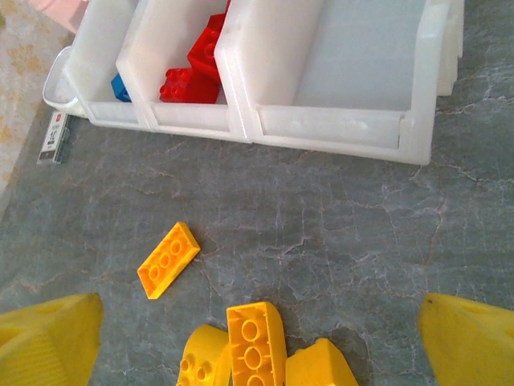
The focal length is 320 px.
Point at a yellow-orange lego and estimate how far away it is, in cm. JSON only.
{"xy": [179, 247], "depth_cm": 27.6}
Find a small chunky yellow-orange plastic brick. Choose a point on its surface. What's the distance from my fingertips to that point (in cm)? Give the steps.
Where the fingertips would meet: pixel (261, 308), depth ≈ 9.3 cm
Small chunky yellow-orange plastic brick: pixel (320, 365), depth ≈ 17.2 cm
Ahead = object depth − fingertip depth = 17.2 − 9.3 = 7.9 cm
Right of the fingertips ≈ 3.3 cm
Down from the fingertips ≈ 6.1 cm
Total distance = √(ahead² + right² + down²) = √(7.9² + 3.3² + 6.1²) = 10.5 cm
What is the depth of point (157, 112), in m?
0.281
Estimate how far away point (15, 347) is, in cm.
6.2
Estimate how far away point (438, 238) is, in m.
0.177
